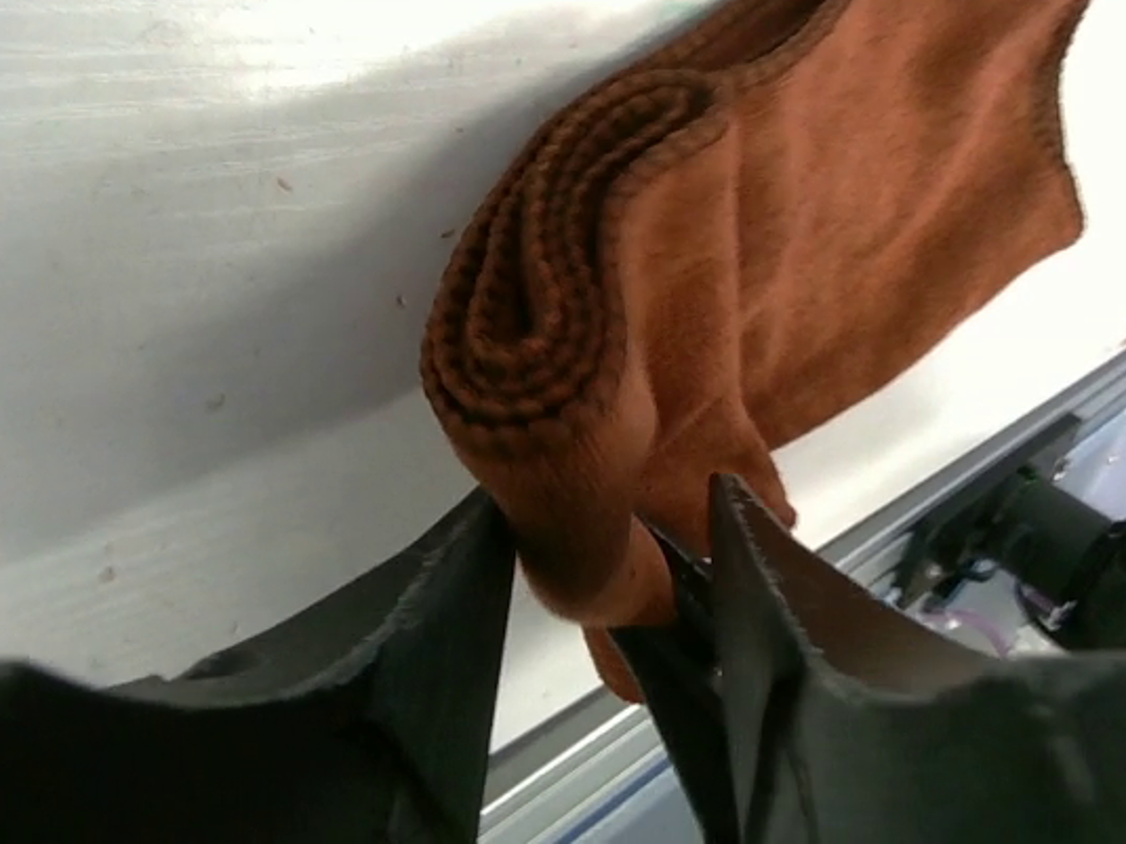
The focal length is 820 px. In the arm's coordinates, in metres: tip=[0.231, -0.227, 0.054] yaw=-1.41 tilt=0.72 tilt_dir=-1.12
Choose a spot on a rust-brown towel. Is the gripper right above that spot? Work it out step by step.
Rust-brown towel: pixel (737, 234)
Going straight down, the gripper lands at: (481, 359)
Error right in the picture ≈ 0.054 m
Error up in the picture ≈ 0.021 m
Picture right, in the arm's axes = (cos(yaw), sin(yaw)) = (cos(-1.41), sin(-1.41)) = (0.160, -0.987)
Picture up, in the arm's axes = (-sin(yaw), cos(yaw)) = (0.987, 0.160)
Move = error right × picture right + error up × picture up = 0.054 × (0.160, -0.987) + 0.021 × (0.987, 0.160) = (0.029, -0.050) m
Goal = tip + move = (0.231, -0.227) + (0.029, -0.050) = (0.260, -0.277) m
Distance to move = √(0.029² + (-0.050)²) = 0.058 m
Lined up (within 0.02 m)? 0.058 ≥ 0.02, so no
